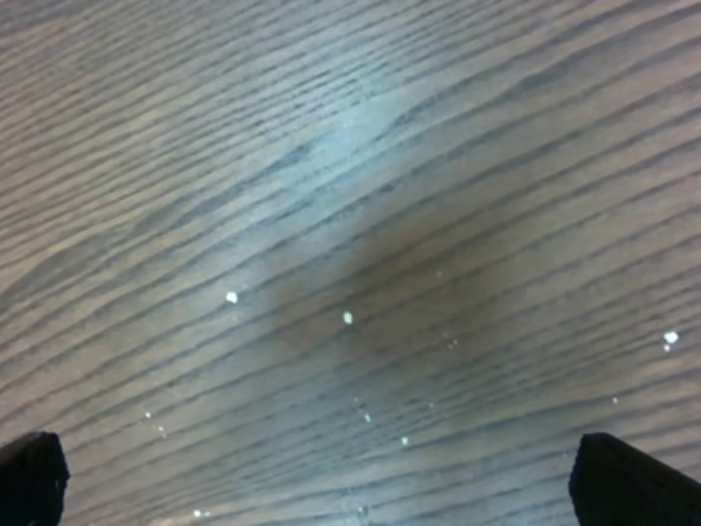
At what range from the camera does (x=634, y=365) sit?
201 millimetres

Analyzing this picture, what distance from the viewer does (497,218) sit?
0.646 ft

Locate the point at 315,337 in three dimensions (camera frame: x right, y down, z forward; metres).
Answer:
(-0.014, 0.029, 0.206)

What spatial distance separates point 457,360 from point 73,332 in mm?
154

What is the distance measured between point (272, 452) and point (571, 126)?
0.17 m

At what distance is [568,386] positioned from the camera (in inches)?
7.99

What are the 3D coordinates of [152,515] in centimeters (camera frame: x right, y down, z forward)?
(-8.4, 10.7, 21.8)

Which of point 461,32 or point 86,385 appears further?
point 86,385

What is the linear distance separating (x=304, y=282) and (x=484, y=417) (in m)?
0.09

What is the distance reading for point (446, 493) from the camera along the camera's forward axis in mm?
210

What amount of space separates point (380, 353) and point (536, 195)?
81 millimetres

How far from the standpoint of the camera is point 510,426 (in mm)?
206

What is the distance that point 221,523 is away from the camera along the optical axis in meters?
0.22

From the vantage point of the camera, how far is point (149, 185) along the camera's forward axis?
201 mm

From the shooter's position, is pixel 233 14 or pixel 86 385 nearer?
pixel 233 14

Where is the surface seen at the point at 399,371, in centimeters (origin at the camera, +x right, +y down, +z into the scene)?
(1.9, 4.2, 20.6)

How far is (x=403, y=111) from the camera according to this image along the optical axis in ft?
0.64

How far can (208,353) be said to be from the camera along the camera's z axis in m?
0.21

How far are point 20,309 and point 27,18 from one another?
0.375 ft

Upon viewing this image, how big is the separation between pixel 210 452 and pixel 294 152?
4.91 inches
